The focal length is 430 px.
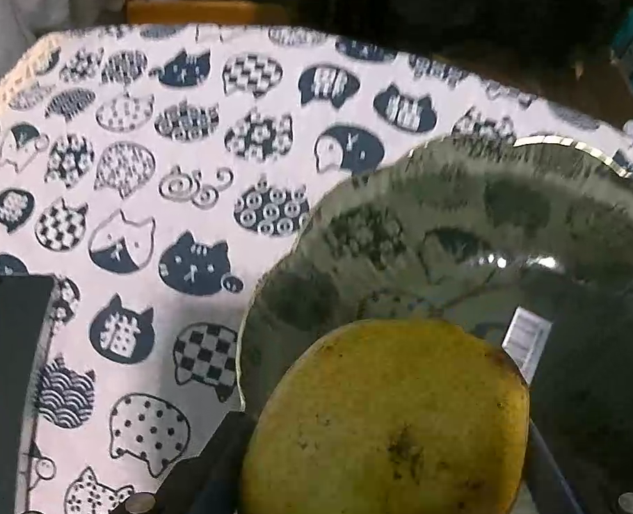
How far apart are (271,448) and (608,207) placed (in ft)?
0.68

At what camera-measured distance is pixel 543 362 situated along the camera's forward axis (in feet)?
0.59

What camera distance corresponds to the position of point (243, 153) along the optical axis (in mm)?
241

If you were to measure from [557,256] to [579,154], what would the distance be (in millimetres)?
58

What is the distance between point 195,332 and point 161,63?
0.648 ft

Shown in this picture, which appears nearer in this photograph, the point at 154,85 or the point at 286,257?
the point at 286,257

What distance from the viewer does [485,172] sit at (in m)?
0.23

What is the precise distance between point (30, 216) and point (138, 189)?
0.258ft

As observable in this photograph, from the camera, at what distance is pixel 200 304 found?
0.677 feet

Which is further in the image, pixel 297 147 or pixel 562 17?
pixel 562 17

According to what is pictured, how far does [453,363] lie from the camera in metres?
0.09

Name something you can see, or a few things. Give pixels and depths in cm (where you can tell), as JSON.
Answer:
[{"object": "clear scalloped glass plate", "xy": [630, 223]}, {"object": "yellow-green pear", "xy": [386, 460], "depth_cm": 7.4}]

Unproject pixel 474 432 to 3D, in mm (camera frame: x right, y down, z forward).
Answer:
(31, 36, 77)

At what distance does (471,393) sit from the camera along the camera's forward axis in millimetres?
83

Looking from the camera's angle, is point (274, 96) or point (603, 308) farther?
point (274, 96)

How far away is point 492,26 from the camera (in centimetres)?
50.1

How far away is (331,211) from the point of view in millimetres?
222

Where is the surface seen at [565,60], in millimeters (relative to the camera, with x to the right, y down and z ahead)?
(344, -300, 498)
